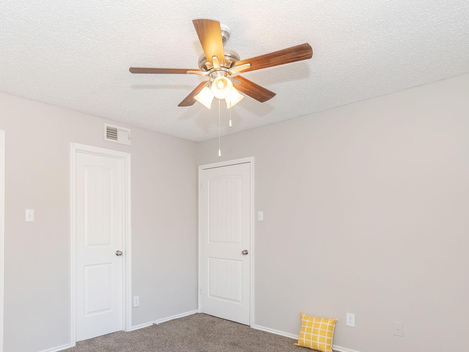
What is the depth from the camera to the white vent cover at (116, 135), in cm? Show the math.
Opposite edges: (105, 132), (130, 138)
Actual size parallel to the image plane ≈ 30.0 cm
Size in the image = √((130 − 105)² + (138 − 132)²) = 26 px
Focal length ≈ 330 px
Depth = focal length × actual size / size in the image = 330 × 30.0 / 26 = 380.8 cm
